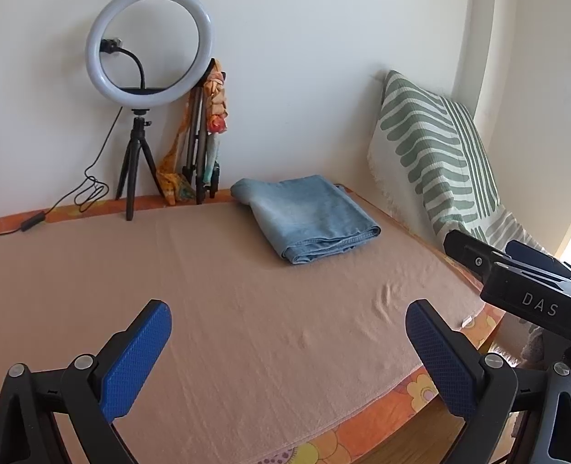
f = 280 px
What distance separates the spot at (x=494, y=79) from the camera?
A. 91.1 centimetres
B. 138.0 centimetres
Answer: A.
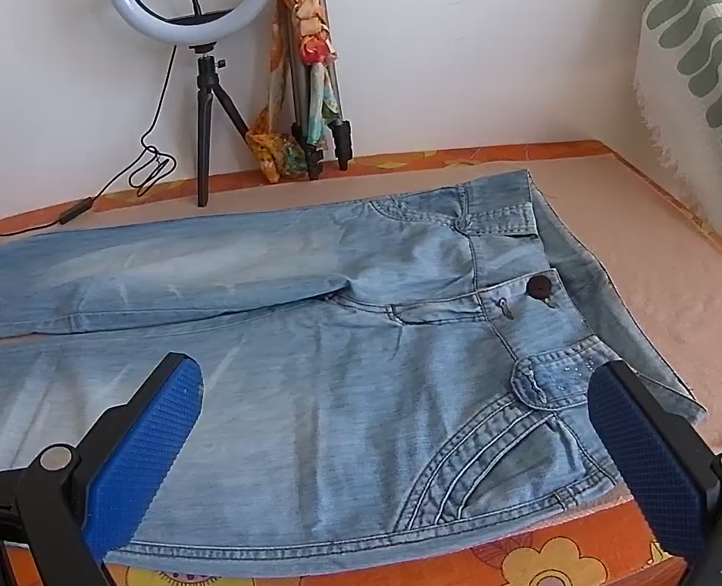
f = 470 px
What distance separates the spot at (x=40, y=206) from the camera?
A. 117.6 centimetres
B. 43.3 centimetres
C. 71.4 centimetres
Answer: C.
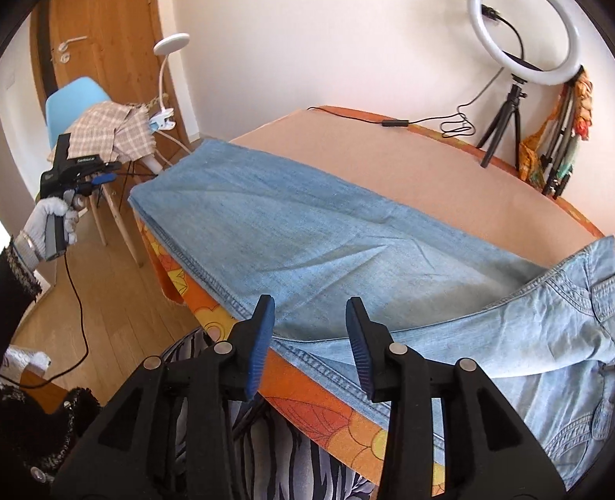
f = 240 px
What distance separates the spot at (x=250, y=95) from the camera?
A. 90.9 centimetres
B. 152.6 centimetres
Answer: A.
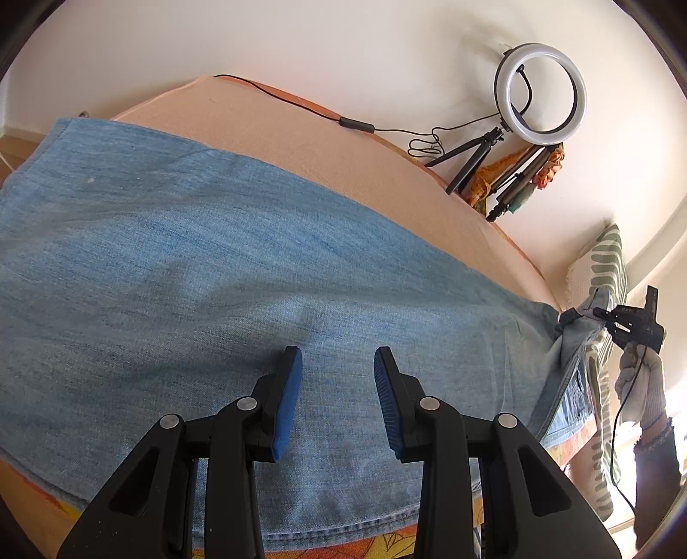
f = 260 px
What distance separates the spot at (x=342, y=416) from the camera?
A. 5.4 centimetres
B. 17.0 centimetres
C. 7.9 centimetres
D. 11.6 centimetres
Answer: D.
